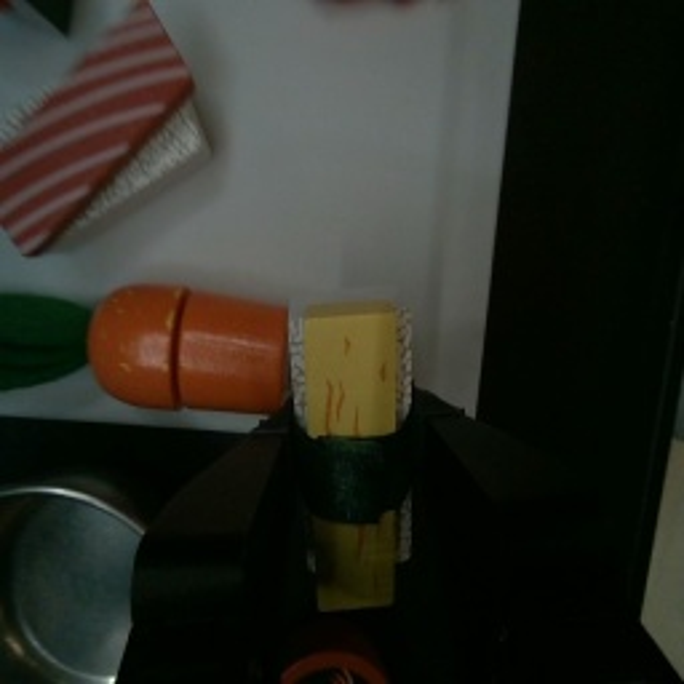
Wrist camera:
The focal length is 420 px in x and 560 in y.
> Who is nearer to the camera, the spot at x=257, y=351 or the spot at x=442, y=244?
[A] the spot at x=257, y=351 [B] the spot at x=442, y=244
A
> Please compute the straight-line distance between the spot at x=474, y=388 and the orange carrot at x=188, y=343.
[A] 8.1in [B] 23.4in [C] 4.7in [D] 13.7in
C
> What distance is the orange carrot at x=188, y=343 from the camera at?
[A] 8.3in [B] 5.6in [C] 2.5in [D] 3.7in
B
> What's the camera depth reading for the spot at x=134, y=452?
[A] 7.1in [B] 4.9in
A
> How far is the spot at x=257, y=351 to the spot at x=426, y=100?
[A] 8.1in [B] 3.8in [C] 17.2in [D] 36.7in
B
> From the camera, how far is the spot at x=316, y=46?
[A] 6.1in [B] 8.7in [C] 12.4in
A
